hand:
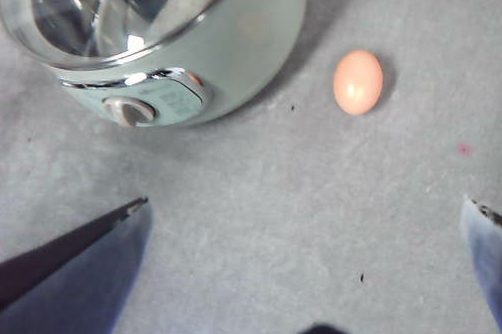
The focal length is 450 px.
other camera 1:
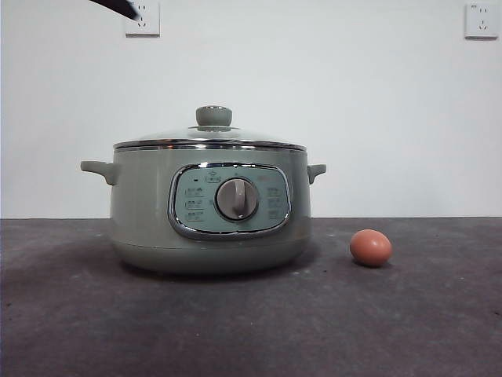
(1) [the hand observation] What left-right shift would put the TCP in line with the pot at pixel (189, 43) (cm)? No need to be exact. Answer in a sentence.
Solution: The TCP must translate sideways to align with the pot at pixel (189, 43), by 9 cm to the left.
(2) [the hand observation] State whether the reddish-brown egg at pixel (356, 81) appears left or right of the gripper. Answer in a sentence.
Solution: To line up with the reddish-brown egg at pixel (356, 81), the gripper must shift right.
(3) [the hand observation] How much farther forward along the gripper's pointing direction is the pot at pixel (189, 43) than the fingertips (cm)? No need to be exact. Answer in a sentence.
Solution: For the fingertips to be even with the pot at pixel (189, 43), the arm must advance 20 cm.
